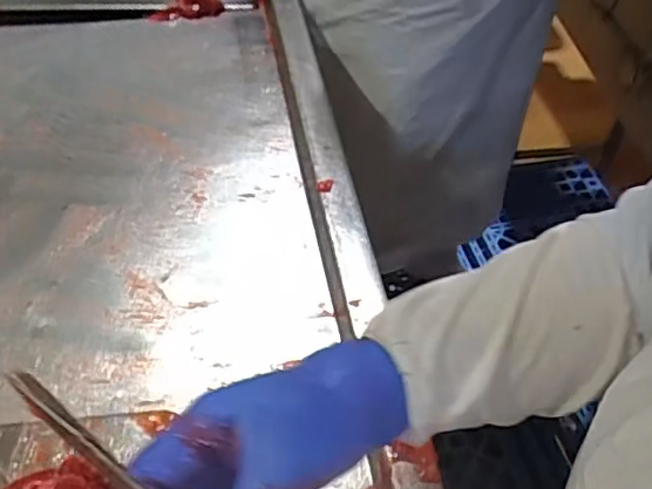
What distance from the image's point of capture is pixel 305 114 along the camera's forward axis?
2.549 ft

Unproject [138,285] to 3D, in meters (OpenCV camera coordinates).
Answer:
(-0.172, 0.042, 0.652)

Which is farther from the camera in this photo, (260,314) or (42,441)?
(260,314)

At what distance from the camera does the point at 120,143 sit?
0.805 metres

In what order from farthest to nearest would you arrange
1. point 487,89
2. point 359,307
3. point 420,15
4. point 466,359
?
point 487,89, point 420,15, point 359,307, point 466,359

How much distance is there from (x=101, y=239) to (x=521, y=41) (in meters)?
0.647

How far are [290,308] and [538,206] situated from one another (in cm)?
111.5

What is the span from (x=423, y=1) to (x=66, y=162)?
448 mm

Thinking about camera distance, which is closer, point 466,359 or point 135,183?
point 466,359

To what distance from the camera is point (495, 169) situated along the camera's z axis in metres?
1.108

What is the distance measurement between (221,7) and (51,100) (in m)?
0.260

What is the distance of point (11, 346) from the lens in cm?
59.9

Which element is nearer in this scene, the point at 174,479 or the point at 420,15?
the point at 174,479

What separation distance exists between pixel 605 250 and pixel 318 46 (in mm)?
605

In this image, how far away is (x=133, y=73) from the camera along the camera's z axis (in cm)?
87.8

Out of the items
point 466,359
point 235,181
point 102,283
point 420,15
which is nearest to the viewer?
point 466,359

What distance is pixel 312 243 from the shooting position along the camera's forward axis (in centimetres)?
66.7

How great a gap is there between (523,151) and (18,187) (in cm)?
122.5

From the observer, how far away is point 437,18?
0.838 meters

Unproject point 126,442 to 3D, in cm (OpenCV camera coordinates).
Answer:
(-11.7, 11.9, 40.2)

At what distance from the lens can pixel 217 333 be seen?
0.611 meters

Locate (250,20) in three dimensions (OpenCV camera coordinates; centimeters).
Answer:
(-9.7, -30.1, 97.3)

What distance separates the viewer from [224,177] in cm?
75.5
